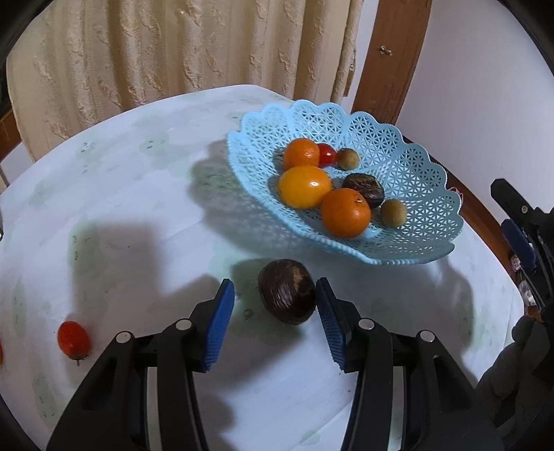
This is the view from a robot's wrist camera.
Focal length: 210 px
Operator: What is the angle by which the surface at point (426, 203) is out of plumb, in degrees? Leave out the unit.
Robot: 41
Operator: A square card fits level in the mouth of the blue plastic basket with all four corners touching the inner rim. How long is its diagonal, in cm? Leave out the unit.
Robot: 20.3
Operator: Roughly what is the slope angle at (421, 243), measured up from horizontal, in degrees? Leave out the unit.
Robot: 49
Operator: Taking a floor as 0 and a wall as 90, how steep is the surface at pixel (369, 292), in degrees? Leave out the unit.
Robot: 0
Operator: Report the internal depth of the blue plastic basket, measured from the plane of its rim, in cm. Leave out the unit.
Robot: 5.1
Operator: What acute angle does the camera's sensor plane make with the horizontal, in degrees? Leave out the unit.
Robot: 38
